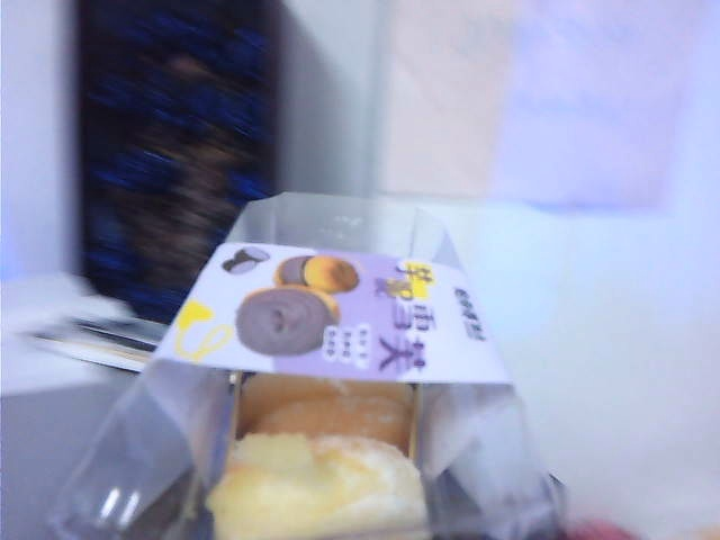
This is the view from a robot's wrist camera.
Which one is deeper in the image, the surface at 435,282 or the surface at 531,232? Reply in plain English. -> The surface at 531,232 is further away.
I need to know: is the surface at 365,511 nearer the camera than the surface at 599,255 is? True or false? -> true
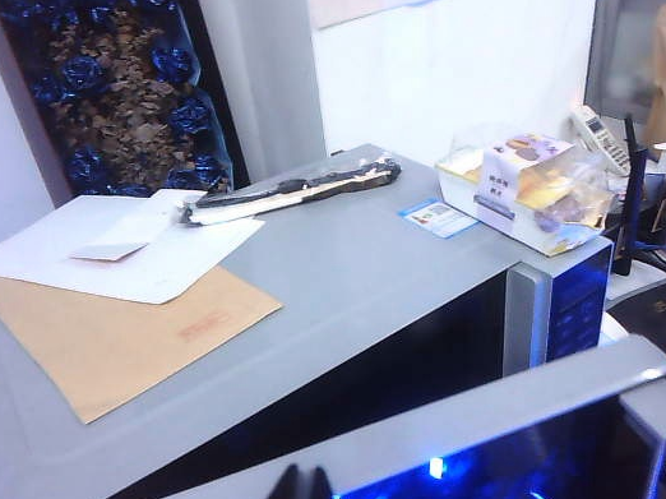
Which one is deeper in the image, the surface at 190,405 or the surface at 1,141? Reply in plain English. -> The surface at 1,141 is further away.
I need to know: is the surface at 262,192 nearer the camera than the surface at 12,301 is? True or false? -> false
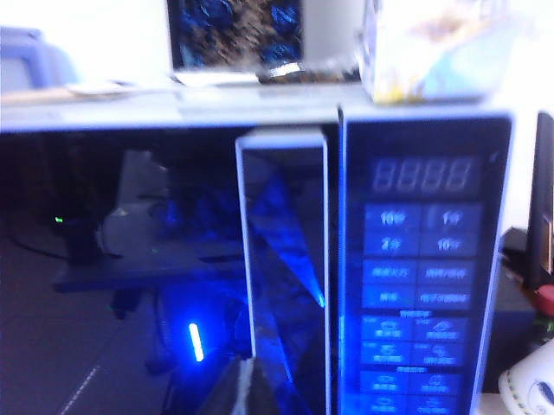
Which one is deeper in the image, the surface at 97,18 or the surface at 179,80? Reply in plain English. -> The surface at 97,18 is further away.
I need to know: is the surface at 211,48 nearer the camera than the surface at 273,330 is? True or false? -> false
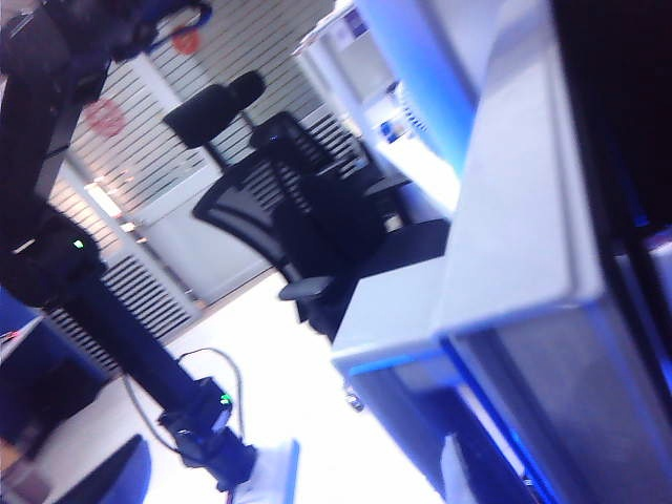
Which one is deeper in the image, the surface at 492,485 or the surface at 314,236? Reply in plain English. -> The surface at 314,236 is further away.
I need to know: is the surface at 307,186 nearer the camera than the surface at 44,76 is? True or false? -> false
